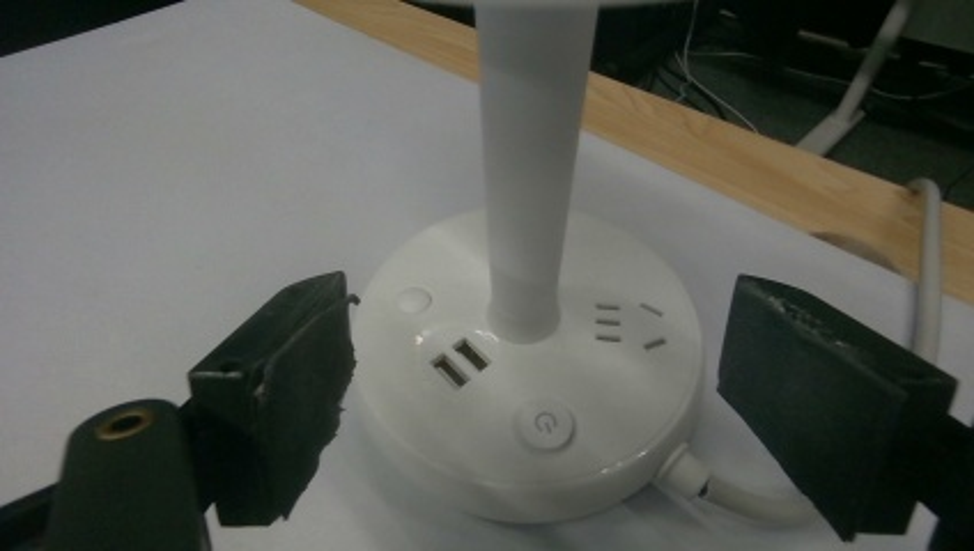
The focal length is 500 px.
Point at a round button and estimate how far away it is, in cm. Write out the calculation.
Location: (543, 418)
Opposite edges: (515, 424), (573, 424)
Span in the image = 573 - 515 = 58 px
Real span ≈ 1.6 cm
Depth = focal length * real span / span in the image = 500 * 1.6 / 58 = 13.8 cm
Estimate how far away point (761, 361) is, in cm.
8.6
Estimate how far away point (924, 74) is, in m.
1.491
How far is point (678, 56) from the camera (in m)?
1.588
